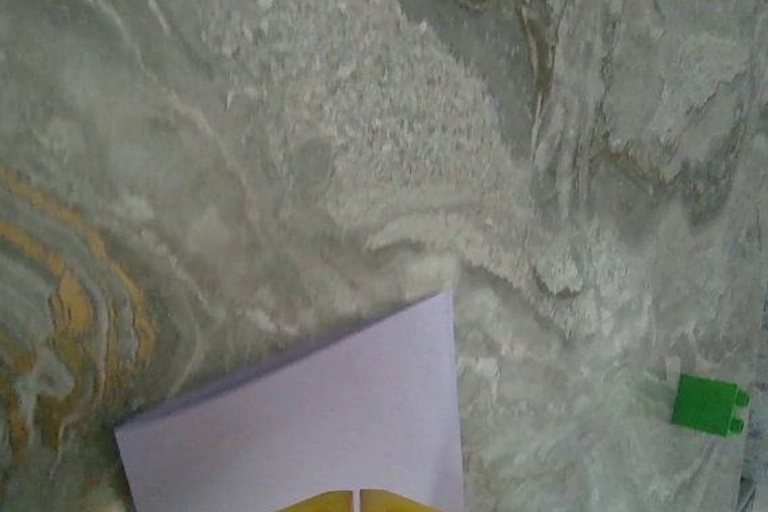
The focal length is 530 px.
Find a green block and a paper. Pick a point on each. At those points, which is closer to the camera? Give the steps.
Green block: pixel (706, 404), depth ≈ 30.9 cm
Paper: pixel (354, 414), depth ≈ 13.5 cm
Comparison: 13.5 < 30.9
Closer: paper
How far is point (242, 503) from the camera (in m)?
0.115
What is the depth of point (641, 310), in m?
0.259
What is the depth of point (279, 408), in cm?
11.9
